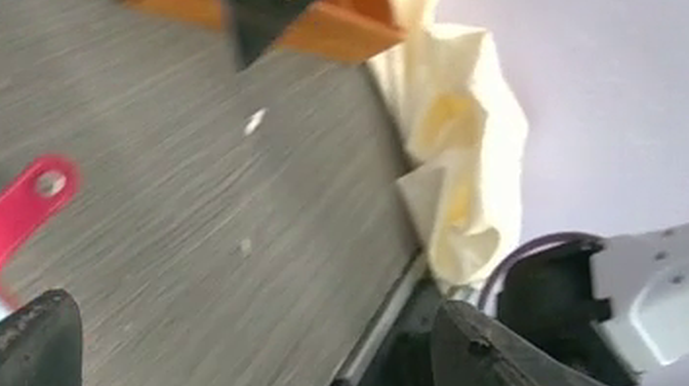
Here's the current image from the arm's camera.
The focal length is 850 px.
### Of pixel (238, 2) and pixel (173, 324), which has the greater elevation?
Pixel (238, 2).

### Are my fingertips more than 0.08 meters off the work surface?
Yep.

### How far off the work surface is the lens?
Approx. 0.265 meters.

